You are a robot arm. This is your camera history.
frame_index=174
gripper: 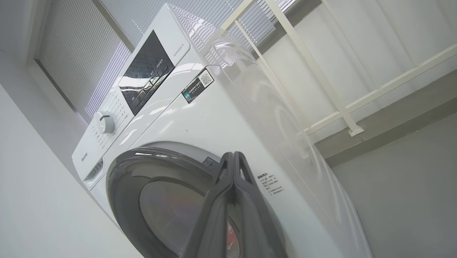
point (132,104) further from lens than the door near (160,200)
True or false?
false
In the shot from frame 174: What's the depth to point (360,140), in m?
0.939 m
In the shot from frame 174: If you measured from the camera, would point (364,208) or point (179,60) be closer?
point (179,60)
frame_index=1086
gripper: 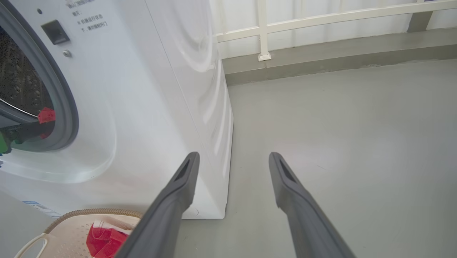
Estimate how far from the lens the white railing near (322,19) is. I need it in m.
0.870 m
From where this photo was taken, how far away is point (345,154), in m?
0.532 m
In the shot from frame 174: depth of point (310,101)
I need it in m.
1.116 m
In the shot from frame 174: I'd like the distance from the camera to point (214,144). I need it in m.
0.319 m
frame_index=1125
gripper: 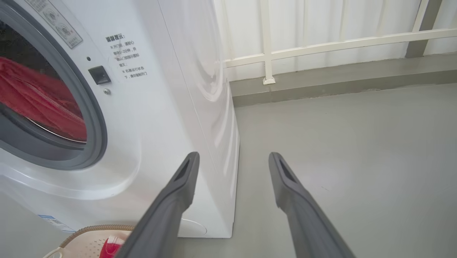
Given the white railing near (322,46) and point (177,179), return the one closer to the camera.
point (177,179)
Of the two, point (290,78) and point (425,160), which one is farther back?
point (290,78)
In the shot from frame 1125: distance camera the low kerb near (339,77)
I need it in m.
0.961 m
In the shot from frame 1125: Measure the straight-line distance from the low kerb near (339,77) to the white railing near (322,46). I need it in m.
0.191 m
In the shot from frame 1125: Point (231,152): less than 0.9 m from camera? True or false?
true
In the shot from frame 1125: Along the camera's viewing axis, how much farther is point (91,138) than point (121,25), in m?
0.122 m
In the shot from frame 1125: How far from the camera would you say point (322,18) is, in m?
0.905 m
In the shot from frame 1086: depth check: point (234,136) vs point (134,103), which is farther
point (234,136)
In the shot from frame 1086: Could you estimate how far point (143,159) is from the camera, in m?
0.280 m
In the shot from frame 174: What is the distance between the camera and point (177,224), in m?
0.476 m
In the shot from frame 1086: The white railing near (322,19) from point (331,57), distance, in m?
0.205 m
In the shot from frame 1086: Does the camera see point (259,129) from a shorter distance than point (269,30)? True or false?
true
